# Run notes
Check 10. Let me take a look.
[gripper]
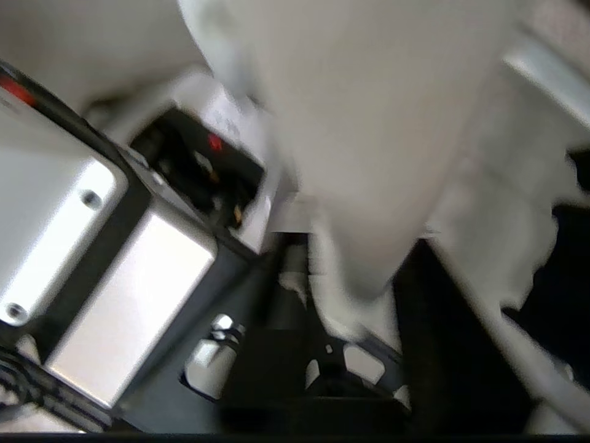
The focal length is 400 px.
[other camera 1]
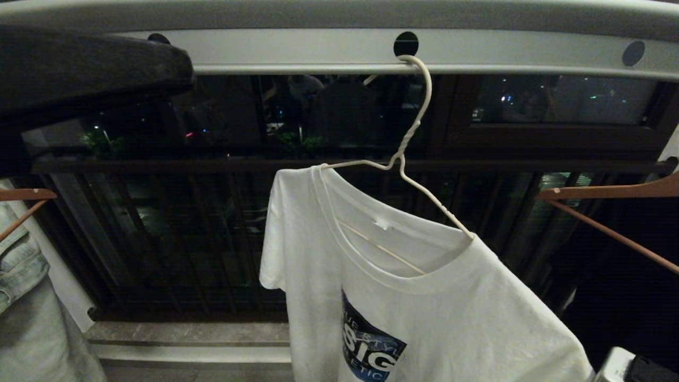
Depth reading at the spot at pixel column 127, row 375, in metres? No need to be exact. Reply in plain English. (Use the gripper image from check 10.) 0.36 metres from the camera.
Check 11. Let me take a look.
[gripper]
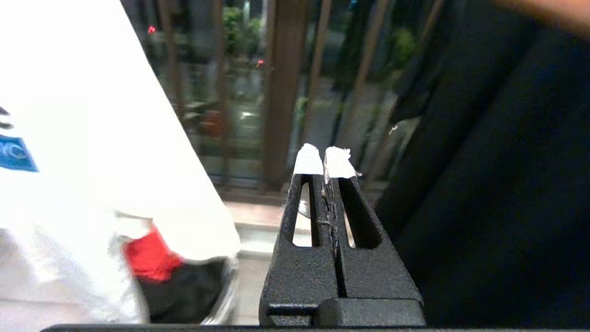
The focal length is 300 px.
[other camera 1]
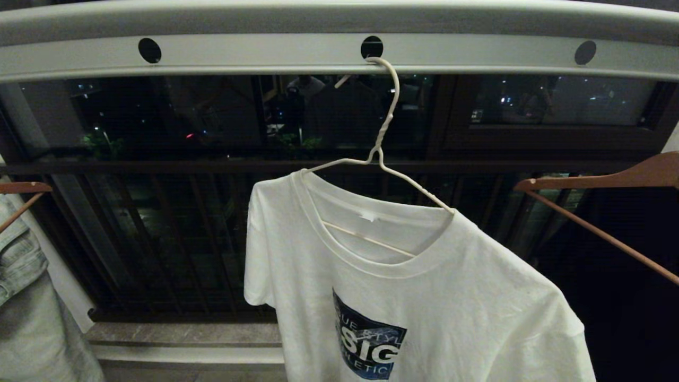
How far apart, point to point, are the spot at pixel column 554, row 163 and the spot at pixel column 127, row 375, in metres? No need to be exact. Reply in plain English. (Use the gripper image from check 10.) Somewhere around 1.13 metres.
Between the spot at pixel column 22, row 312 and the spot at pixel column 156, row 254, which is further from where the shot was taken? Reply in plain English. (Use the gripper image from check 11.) Looks like the spot at pixel column 22, row 312.
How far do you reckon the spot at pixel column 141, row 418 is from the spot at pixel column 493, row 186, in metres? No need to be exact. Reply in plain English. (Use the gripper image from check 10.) It's about 1.02 metres.
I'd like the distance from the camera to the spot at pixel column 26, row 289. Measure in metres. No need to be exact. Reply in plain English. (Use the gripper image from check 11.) Maybe 1.08 metres.
